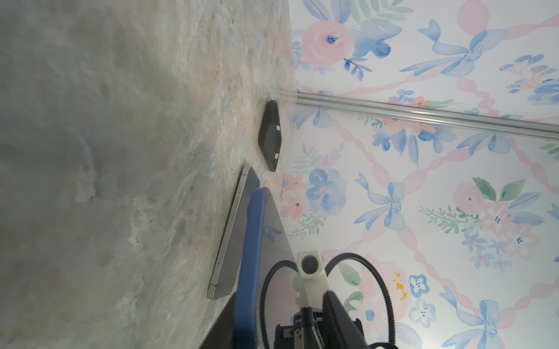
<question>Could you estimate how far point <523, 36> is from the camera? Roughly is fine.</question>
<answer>Estimated at 41 cm.</answer>
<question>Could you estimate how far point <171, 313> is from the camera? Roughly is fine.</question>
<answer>Estimated at 17 cm.</answer>
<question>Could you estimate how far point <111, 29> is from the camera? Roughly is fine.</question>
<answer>Estimated at 9 cm.</answer>
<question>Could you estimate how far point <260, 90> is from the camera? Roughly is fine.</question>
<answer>Estimated at 30 cm.</answer>
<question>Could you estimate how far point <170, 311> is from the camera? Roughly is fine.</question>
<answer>Estimated at 16 cm.</answer>
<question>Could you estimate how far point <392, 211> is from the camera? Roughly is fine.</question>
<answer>Estimated at 69 cm.</answer>
